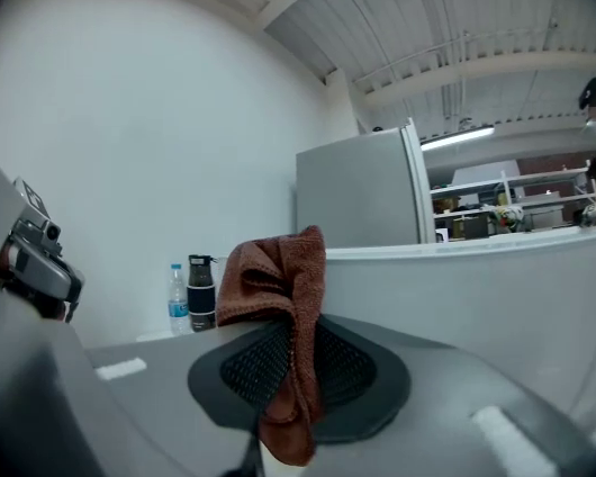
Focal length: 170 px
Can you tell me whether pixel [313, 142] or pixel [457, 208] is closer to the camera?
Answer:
Should be pixel [313, 142].
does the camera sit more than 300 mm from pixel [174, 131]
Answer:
yes
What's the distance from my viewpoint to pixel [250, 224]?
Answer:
It's 738 mm away.
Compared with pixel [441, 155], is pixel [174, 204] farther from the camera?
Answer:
no
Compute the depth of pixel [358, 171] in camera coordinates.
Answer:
About 648 mm.
